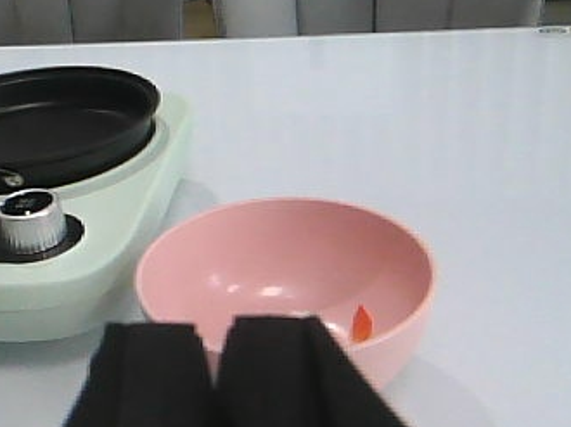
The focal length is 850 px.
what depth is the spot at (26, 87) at Around 58 cm.
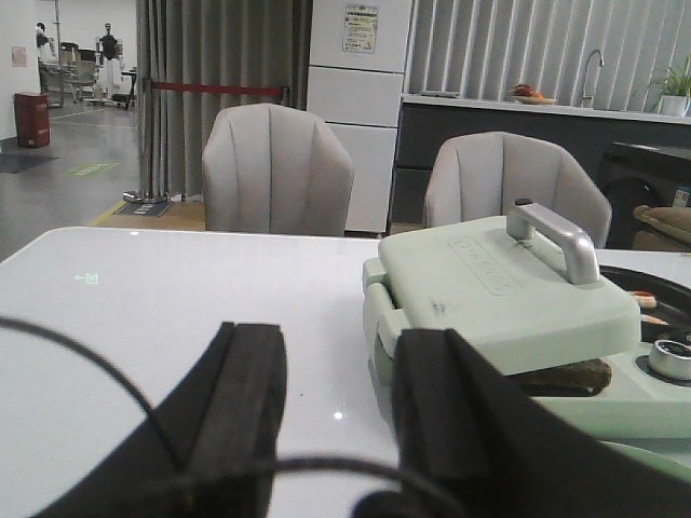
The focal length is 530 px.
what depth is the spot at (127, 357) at Around 51 cm.
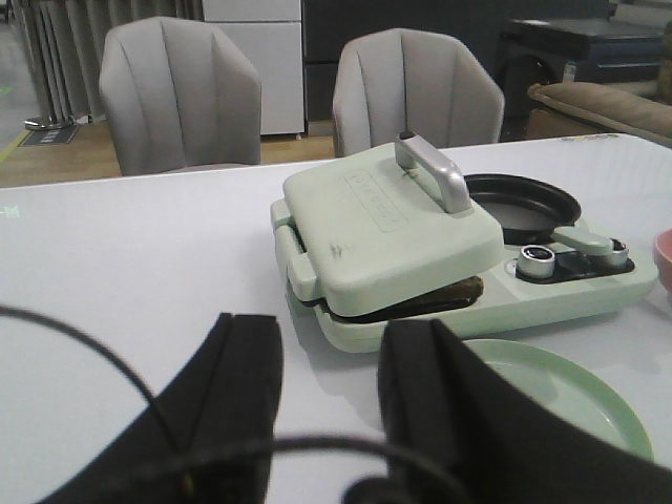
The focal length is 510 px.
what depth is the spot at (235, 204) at Around 79 cm.
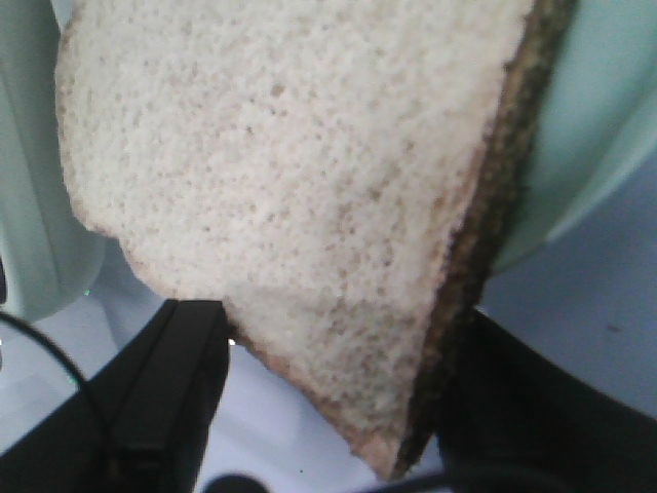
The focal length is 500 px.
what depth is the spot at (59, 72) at Around 15 cm.
